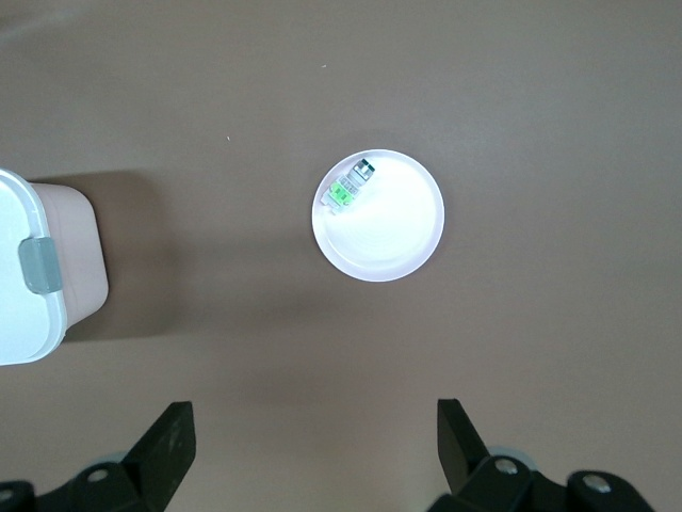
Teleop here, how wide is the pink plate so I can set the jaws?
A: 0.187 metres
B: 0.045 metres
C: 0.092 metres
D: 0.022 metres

A

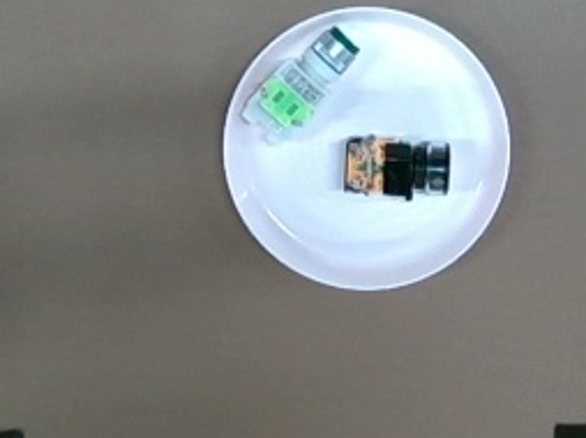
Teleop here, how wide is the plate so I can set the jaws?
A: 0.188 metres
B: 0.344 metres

A

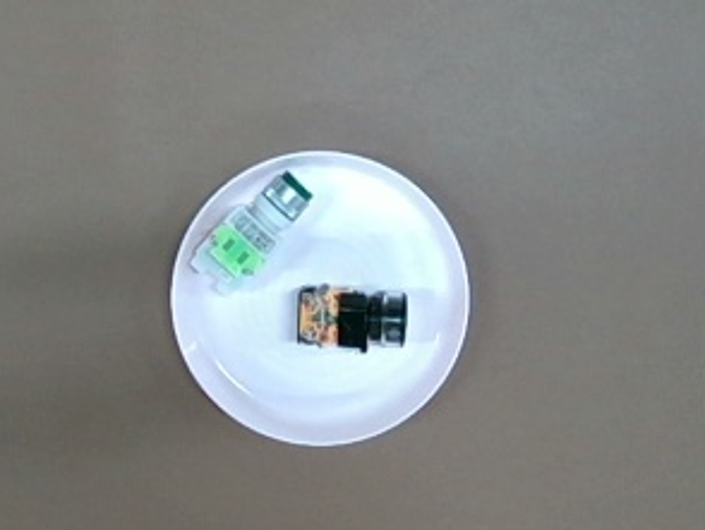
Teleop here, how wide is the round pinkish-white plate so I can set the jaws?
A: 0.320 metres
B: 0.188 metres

B

